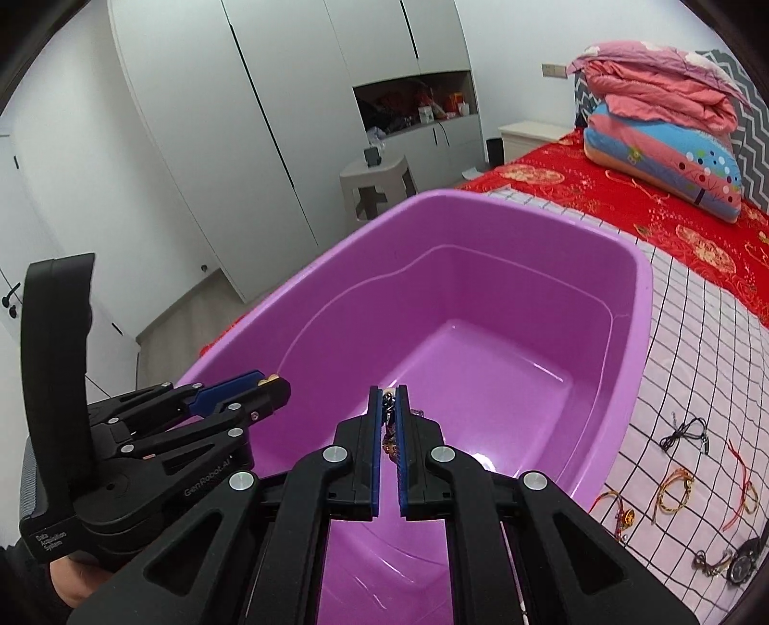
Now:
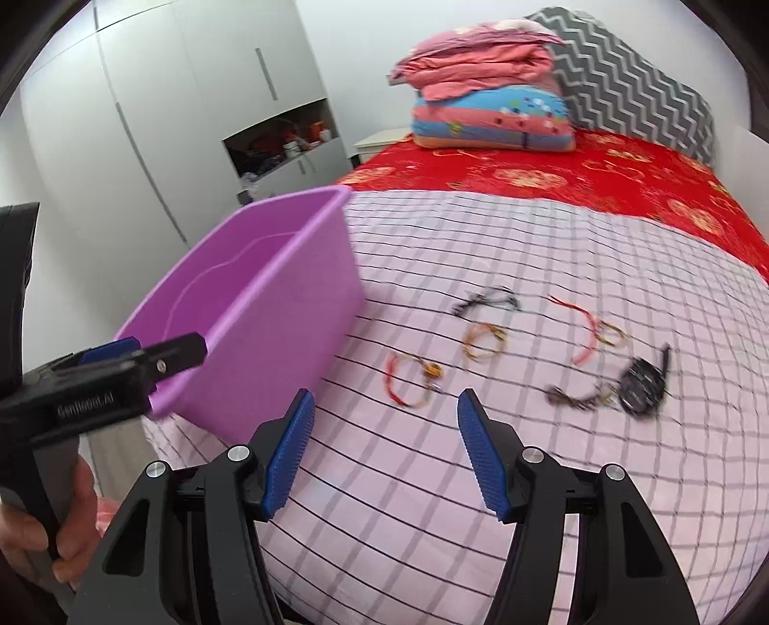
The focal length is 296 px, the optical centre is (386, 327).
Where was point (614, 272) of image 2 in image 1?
[767, 419]
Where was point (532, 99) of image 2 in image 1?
[717, 156]
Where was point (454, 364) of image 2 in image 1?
[646, 512]
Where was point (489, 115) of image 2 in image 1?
[673, 155]
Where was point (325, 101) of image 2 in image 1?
[468, 73]
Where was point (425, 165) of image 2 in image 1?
[599, 186]
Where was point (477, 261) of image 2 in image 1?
[682, 368]
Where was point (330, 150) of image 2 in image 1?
[467, 126]
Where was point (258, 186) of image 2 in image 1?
[385, 145]
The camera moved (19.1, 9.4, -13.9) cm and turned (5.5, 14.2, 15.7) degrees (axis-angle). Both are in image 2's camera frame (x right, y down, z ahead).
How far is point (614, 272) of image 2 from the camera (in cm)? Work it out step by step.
In image 1: (767, 419)
Lens distortion: too large to triangulate
Estimated depth: about 39.3 cm
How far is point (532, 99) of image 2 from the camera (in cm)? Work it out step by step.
In image 1: (717, 156)
Lens distortion: too large to triangulate
Estimated depth: about 69.9 cm
